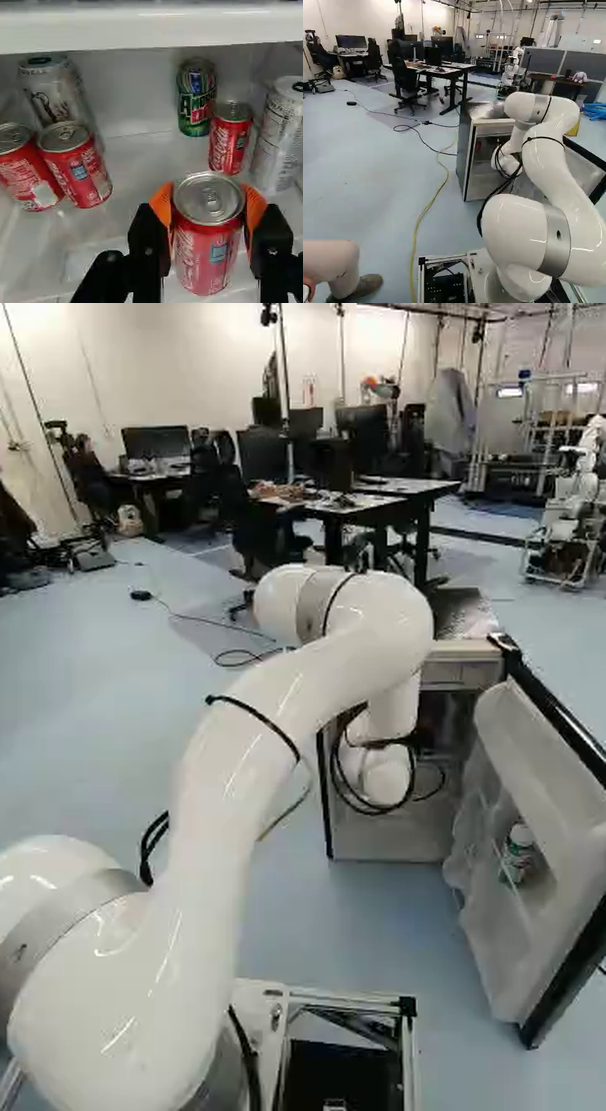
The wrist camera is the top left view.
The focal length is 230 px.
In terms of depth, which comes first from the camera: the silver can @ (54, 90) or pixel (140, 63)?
The silver can @ (54, 90).
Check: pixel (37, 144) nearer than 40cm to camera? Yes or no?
Yes.
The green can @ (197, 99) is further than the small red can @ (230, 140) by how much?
6.5cm.
